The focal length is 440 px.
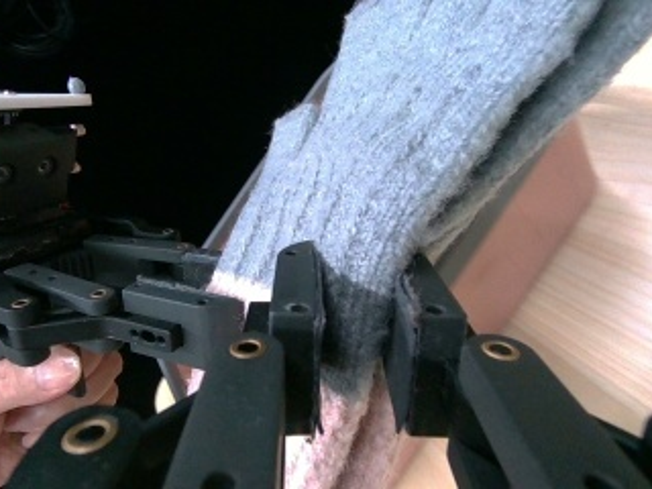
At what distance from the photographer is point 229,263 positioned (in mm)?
143

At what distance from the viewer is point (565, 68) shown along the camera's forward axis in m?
0.090

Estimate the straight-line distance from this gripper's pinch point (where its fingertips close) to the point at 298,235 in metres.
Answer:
0.016

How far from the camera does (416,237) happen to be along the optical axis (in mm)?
93

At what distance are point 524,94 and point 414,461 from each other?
21.5cm

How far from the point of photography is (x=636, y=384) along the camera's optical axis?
7.86 inches

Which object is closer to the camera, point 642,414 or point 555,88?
point 555,88

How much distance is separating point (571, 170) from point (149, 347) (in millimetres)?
207

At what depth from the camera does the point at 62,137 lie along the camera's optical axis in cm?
18.5

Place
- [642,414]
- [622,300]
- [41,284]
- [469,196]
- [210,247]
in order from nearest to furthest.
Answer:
[469,196], [41,284], [642,414], [622,300], [210,247]

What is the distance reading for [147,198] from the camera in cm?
85.1

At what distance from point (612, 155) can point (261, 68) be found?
712mm

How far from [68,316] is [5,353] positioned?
23mm

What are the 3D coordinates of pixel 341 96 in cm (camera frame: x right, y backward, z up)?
(0.5, -14.1, 4.7)

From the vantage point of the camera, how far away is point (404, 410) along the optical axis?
79 mm

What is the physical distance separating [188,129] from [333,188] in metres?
0.793

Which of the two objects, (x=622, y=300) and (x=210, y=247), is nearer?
(x=622, y=300)

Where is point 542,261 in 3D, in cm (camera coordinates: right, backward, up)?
(11.6, -24.3, -0.9)

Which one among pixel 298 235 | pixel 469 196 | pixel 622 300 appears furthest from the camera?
pixel 622 300

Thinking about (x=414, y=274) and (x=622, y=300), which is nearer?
(x=414, y=274)

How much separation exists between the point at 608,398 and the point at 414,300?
0.177m

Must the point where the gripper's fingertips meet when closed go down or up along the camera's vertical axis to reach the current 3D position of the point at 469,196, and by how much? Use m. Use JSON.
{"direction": "up", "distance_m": 0.019}

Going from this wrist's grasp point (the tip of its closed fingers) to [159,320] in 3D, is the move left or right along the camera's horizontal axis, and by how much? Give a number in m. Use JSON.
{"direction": "left", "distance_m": 0.055}

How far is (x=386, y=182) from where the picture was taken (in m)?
0.098

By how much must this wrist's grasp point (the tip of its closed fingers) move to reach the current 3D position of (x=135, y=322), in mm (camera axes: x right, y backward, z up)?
(-62, -22, -16)

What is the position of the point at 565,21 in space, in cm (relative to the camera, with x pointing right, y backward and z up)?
(4.6, -8.6, 4.3)

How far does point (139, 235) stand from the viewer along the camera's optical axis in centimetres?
19.7
